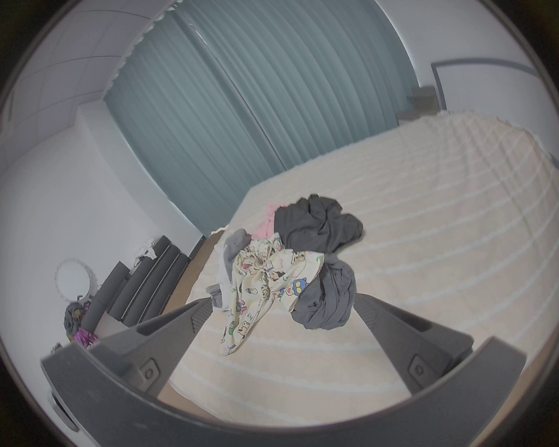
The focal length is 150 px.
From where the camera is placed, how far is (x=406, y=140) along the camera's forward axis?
2.145 ft

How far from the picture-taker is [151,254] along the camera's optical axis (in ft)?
4.855

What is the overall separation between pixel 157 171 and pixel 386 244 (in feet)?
8.075

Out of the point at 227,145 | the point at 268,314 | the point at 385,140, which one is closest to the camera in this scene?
the point at 268,314

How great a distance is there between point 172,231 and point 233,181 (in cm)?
113.9

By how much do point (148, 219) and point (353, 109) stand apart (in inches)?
104.10

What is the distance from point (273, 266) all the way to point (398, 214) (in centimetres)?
38.8

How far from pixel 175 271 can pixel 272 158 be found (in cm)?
183.6

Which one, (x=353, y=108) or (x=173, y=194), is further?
(x=173, y=194)

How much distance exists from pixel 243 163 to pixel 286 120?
2.132ft

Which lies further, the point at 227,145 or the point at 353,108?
the point at 227,145

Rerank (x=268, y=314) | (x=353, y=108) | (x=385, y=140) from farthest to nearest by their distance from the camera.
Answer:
(x=353, y=108)
(x=385, y=140)
(x=268, y=314)

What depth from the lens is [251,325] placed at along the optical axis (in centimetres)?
33.5

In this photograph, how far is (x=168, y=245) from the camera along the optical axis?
174.7 centimetres

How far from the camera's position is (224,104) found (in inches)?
46.81

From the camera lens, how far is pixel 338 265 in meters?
0.340

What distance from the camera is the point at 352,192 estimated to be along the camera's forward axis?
0.569 m

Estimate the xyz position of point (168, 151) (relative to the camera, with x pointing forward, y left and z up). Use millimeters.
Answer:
(1508, 1389, 901)

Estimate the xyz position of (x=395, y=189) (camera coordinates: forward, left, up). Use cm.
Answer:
(44.9, -41.4, 12.1)

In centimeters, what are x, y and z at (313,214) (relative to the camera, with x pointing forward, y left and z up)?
(45.7, -10.5, 2.9)

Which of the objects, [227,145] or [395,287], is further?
[227,145]

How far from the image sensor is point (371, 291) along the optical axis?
0.896 ft

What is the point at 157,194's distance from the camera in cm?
174.5
